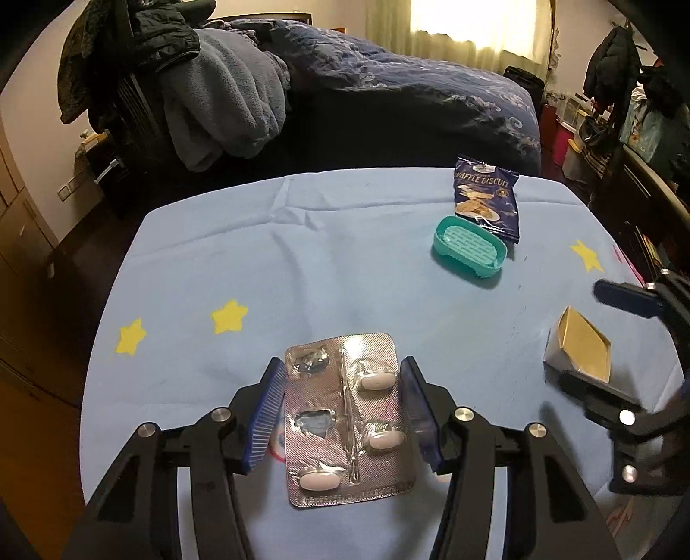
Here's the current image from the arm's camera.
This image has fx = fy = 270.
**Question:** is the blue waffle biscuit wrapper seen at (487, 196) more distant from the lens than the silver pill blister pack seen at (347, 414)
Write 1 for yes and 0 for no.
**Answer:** 1

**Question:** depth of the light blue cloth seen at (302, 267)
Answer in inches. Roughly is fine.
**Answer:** About 7 in.

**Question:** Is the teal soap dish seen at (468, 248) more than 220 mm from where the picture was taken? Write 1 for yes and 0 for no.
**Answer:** 0

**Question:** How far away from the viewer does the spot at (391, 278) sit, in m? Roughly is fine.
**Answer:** About 0.16 m.

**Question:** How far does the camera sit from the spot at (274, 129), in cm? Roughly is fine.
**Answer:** About 49 cm.

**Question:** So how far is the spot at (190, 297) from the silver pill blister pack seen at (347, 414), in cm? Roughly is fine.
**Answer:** About 12 cm.

